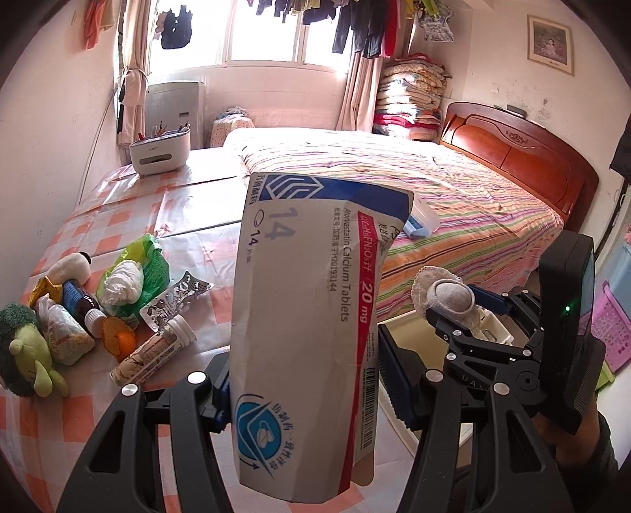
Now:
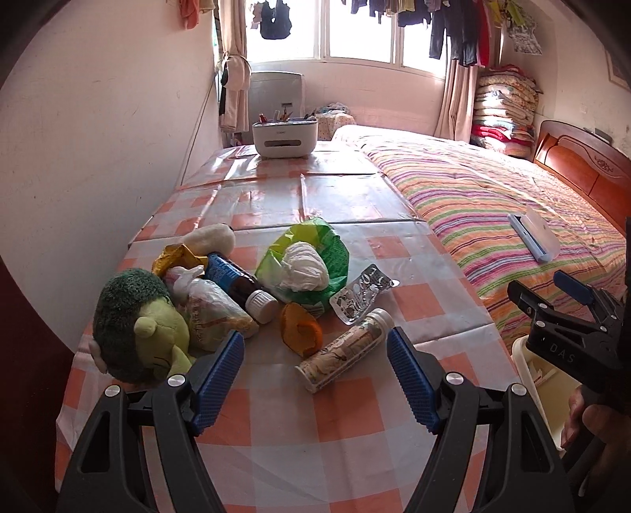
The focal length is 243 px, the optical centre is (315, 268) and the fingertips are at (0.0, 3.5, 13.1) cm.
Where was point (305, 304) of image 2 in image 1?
[123, 317]
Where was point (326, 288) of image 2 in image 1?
[138, 300]
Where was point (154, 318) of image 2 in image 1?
[22, 340]
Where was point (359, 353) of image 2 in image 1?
[155, 358]
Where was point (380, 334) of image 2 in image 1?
[176, 339]
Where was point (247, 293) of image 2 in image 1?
[85, 312]
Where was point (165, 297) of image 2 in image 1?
[32, 323]
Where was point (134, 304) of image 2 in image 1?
[10, 330]
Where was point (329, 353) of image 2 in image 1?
[129, 359]
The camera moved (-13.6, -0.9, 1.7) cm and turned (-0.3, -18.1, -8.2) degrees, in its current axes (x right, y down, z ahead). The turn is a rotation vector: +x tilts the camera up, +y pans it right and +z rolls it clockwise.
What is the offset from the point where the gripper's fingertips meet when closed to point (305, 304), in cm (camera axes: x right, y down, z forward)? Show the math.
Match in image 1: (123, 317)
Lens distortion: too large to triangulate
Estimated depth ≈ 24.3 cm
Right of the camera = (x - centre x) * depth / focal length = (305 - 315) * 24.3 / 243 = -1.0 cm
Down from the camera = (y - centre y) * depth / focal length = (304 - 268) * 24.3 / 243 = 3.6 cm
From the fingertips = (right, down, depth) - fingertips = (-1.0, 3.6, 24.3) - (0.0, 3.5, 13.1) = (-1.0, 0.1, 11.2) cm
Between the fingers? no
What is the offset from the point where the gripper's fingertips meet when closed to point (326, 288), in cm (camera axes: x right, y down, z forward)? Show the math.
Match in image 1: (138, 300)
Lens distortion: too large to triangulate
Estimated depth ≈ 25.8 cm
Right of the camera = (x - centre x) * depth / focal length = (326 - 315) * 25.8 / 243 = 1.2 cm
Down from the camera = (y - centre y) * depth / focal length = (288 - 268) * 25.8 / 243 = 2.1 cm
From the fingertips = (right, down, depth) - fingertips = (1.2, 2.1, 25.8) - (0.0, 3.5, 13.1) = (1.2, -1.4, 12.7) cm
Between the fingers? no
